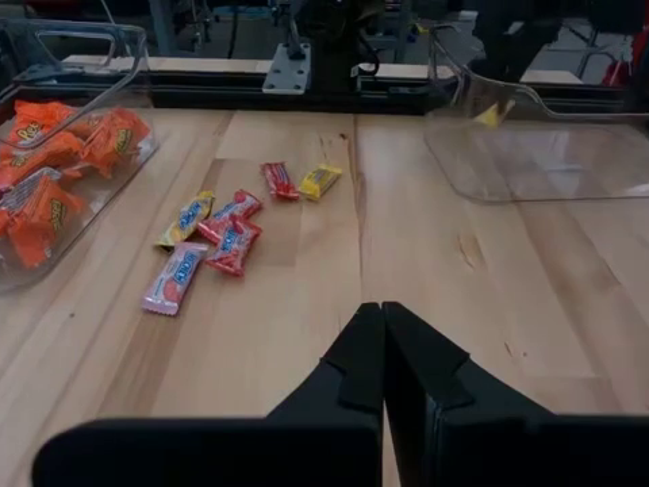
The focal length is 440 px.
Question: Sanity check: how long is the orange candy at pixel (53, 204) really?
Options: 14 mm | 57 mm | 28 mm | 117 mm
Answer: 57 mm

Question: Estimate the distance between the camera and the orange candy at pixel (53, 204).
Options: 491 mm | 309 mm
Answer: 309 mm

